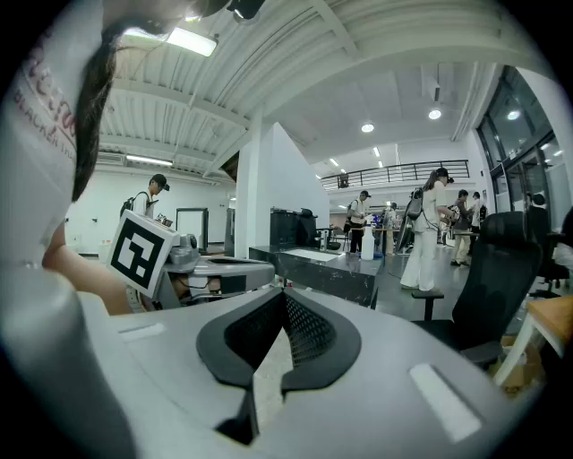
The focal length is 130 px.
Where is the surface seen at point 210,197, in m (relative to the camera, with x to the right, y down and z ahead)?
(-2.713, -1.051, 4.390)

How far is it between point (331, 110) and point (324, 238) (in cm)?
598.5

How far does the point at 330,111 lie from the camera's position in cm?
440.1

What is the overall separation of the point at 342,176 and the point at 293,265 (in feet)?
23.560

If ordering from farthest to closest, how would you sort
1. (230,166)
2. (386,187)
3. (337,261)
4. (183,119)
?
(386,187) > (230,166) > (183,119) > (337,261)

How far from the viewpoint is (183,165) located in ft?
10.874

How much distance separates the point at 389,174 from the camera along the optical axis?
507.7 centimetres

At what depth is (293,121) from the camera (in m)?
5.220

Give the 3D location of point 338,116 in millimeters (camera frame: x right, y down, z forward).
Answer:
(2199, -4719, 4586)

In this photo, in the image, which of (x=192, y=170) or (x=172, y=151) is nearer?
(x=172, y=151)

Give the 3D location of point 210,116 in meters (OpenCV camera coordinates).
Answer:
(-1.172, -1.709, 1.567)

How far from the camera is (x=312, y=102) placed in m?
1.348

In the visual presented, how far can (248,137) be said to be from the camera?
2071mm

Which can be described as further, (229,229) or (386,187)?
(386,187)

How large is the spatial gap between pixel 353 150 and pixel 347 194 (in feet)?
8.584

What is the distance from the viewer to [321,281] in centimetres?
67.5

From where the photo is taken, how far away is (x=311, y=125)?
17.816 ft

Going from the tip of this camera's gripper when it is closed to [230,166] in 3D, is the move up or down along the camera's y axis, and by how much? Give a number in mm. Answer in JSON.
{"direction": "up", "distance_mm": 1660}

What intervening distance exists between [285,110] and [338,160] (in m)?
7.564

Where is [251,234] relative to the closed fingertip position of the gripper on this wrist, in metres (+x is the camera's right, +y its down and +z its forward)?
(-0.442, 0.037, 1.547)

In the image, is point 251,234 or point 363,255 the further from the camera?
point 251,234

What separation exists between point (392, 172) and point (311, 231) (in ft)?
19.455

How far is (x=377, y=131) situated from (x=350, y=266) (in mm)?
7450

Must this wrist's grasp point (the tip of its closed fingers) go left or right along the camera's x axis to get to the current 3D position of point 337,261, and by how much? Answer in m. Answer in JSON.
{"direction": "right", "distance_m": 0.310}

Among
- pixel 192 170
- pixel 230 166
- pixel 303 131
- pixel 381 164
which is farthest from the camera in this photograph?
pixel 381 164

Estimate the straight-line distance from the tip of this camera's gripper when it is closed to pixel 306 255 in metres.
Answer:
0.866

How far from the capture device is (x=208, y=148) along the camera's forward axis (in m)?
2.661
